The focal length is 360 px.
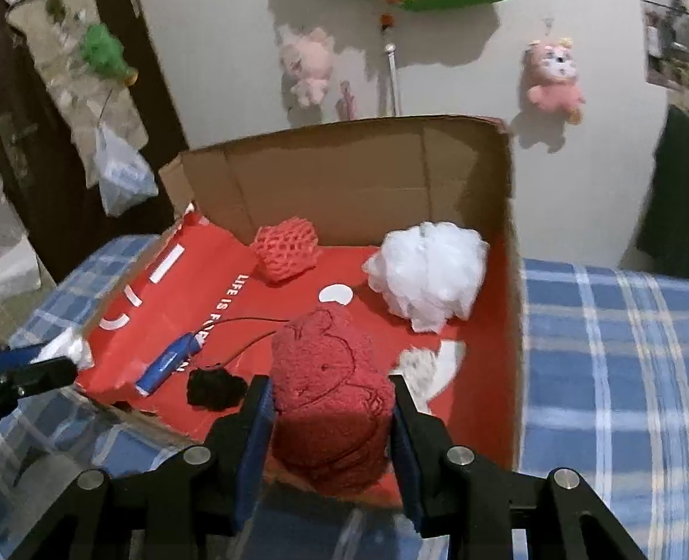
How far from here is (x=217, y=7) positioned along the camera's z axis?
0.97 m

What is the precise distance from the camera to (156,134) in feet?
4.08

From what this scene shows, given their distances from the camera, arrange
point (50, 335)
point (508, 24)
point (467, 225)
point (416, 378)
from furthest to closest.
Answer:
point (508, 24) > point (50, 335) > point (467, 225) > point (416, 378)

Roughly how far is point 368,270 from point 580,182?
1.09 metres

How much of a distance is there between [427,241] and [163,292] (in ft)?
0.91

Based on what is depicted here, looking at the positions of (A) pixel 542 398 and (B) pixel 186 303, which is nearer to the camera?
(A) pixel 542 398

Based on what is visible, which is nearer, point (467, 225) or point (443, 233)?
point (443, 233)

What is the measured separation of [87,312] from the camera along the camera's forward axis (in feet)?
1.37

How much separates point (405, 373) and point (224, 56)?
1.34m

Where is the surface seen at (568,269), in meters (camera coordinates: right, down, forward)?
(0.221, -0.012, 0.310)

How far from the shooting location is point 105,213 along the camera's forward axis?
3.489ft

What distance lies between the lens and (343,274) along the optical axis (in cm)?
36.3

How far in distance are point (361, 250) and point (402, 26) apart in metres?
0.89

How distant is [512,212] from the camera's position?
256 mm

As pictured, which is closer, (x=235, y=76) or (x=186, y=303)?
(x=186, y=303)

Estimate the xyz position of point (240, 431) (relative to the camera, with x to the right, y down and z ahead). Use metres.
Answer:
(-0.024, 0.036, 0.078)

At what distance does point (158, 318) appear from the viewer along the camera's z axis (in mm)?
341

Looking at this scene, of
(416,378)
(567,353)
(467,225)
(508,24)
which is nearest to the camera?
(416,378)

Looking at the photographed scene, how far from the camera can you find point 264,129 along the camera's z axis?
128.1cm

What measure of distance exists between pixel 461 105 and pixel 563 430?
1.05 m

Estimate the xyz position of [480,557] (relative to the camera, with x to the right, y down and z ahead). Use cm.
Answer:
(2.3, 4.4, 4.3)

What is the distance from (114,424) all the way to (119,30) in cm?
143.9

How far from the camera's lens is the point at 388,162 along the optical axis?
0.32 m
